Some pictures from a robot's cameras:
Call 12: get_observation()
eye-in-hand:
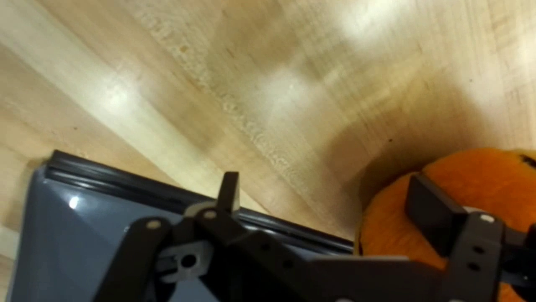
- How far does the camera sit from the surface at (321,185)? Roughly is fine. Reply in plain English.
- Estimated at 20cm.
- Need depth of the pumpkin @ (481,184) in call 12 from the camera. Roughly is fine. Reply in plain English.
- That's 15cm.
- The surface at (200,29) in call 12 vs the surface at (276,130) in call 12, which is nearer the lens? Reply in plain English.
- The surface at (200,29) in call 12 is closest.
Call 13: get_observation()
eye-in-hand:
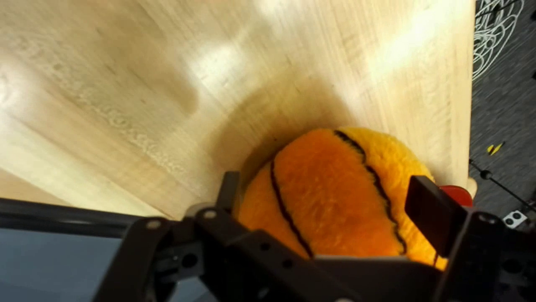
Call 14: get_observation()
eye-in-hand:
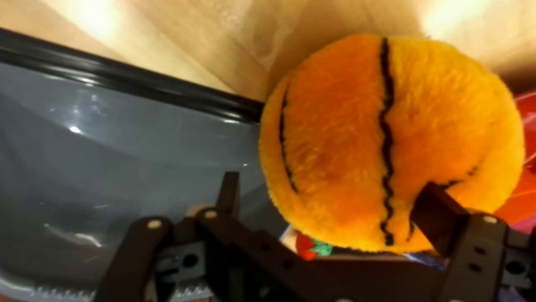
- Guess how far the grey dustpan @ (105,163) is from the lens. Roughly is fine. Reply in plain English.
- That's 22cm.
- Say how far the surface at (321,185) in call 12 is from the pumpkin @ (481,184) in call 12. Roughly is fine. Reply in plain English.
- About 9cm, straight-line.
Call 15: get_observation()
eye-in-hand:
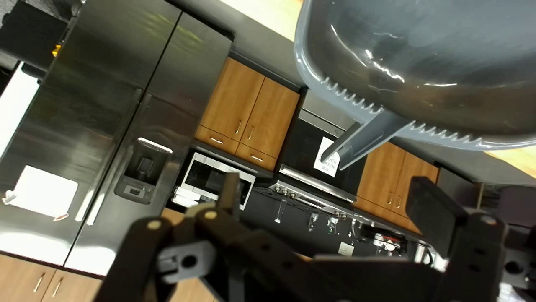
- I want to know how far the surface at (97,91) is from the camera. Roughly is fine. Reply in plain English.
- That's 171cm.
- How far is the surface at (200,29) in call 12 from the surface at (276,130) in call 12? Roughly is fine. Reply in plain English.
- Best guess: 7cm.
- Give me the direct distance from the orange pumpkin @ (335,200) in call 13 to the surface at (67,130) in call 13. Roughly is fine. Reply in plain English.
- My estimate is 14cm.
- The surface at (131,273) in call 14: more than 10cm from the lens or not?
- No
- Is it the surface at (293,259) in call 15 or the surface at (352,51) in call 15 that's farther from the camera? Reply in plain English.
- The surface at (352,51) in call 15 is further away.
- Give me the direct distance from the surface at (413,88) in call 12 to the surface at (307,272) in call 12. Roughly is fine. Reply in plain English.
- My estimate is 13cm.
